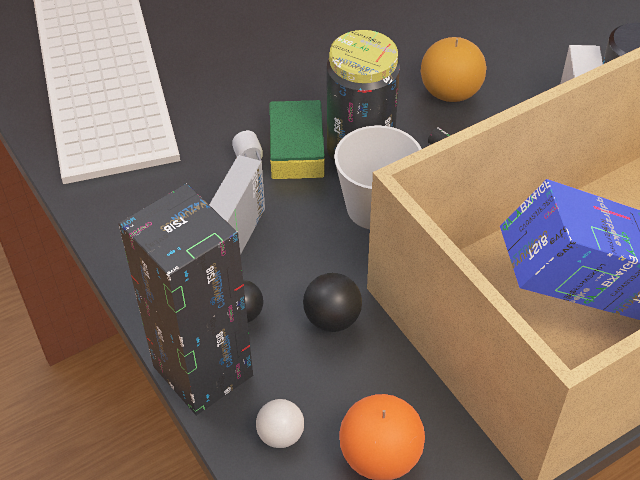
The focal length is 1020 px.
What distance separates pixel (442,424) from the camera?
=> 92.3 cm
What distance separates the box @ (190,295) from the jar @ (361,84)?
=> 33.3 cm
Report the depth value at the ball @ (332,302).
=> 94.8 cm
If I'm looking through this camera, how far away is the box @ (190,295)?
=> 80.4 cm
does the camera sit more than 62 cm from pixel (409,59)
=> yes
